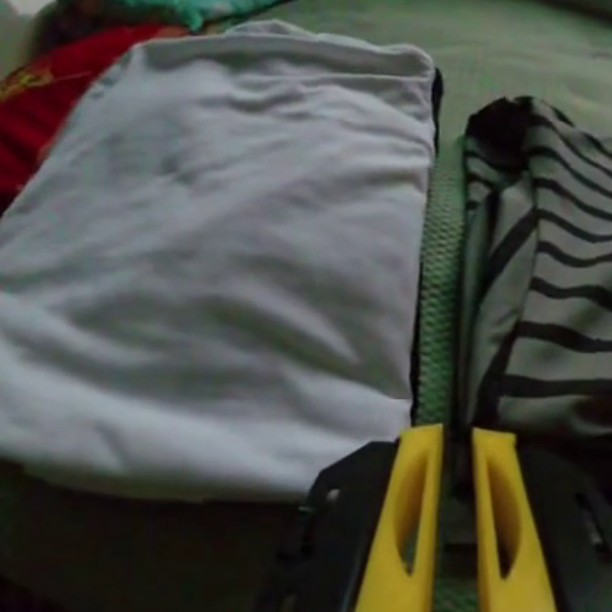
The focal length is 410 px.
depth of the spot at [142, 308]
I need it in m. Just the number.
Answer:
0.219
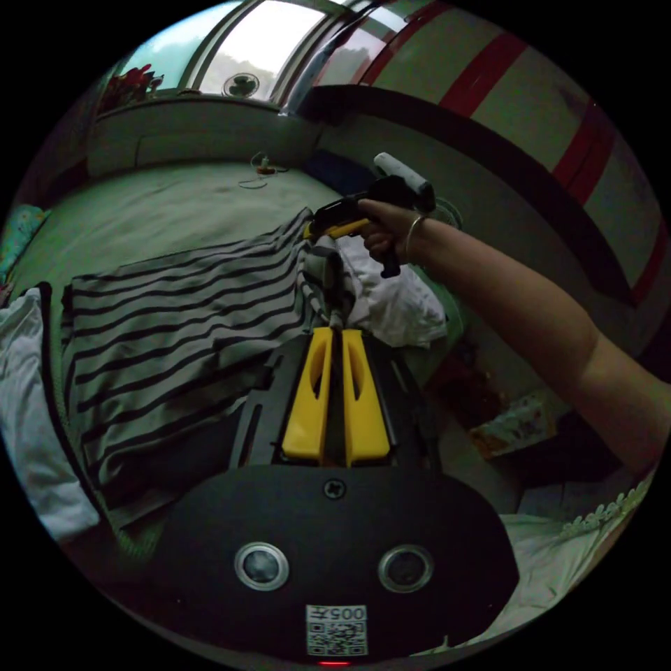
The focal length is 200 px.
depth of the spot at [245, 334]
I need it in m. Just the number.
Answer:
0.277
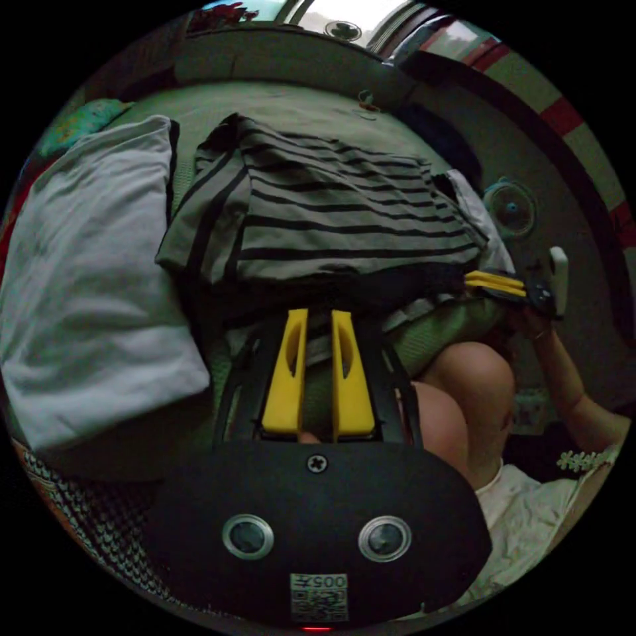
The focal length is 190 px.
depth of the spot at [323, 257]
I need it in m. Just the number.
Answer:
0.196
